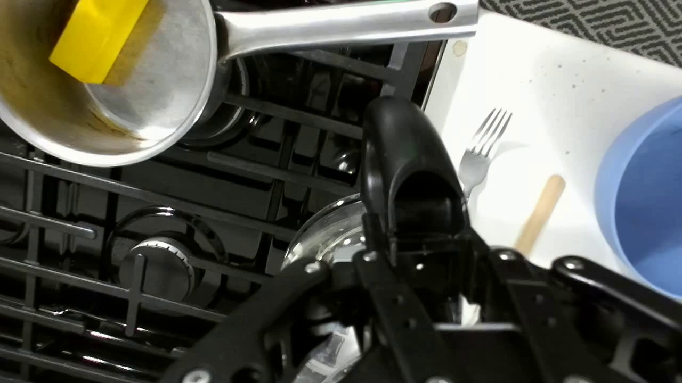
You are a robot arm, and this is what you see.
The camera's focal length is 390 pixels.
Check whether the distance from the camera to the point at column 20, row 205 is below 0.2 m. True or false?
False
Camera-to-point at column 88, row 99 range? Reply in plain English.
The distance from the camera to the point at column 88, row 99 is 0.315 m.
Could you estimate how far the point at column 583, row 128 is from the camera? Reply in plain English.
The estimated depth of the point at column 583, row 128 from the camera is 0.346 m.
